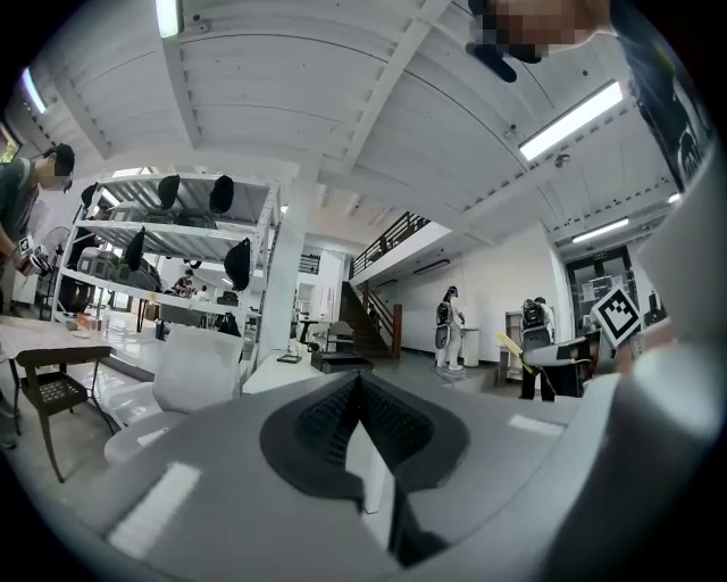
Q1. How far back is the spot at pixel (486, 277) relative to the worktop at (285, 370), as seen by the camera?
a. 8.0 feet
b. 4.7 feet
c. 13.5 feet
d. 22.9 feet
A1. a

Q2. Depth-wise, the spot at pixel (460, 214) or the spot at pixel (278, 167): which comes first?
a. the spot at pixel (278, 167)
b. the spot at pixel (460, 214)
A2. a

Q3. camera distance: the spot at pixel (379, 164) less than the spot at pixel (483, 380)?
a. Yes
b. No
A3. a

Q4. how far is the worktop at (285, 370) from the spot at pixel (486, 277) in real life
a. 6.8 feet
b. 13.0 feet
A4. b

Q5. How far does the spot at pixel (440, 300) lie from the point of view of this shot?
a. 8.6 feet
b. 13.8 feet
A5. b

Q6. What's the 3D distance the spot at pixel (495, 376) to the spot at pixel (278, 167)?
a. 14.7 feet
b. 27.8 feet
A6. a

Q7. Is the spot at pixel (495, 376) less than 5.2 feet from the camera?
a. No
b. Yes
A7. a

